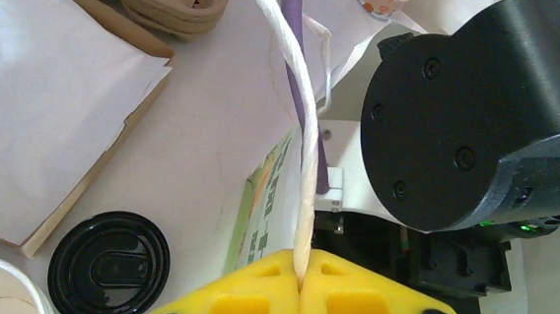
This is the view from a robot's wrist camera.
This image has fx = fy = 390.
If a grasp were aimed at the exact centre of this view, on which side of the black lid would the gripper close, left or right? right
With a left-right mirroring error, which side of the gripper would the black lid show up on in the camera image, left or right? right
